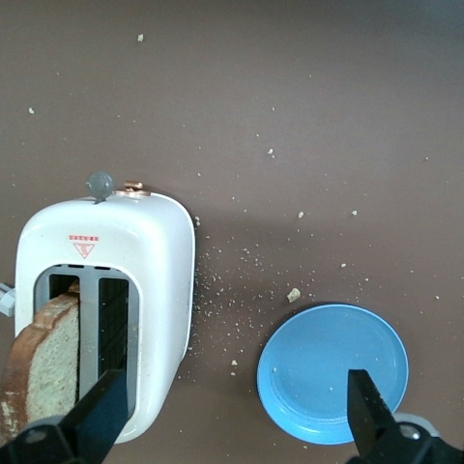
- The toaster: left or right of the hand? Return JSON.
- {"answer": "left"}
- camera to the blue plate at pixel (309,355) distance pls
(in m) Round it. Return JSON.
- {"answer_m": 0.50}
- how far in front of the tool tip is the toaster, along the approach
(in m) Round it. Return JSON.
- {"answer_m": 0.15}
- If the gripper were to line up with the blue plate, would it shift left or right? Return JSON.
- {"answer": "right"}
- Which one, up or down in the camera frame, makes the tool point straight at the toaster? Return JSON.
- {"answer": "up"}
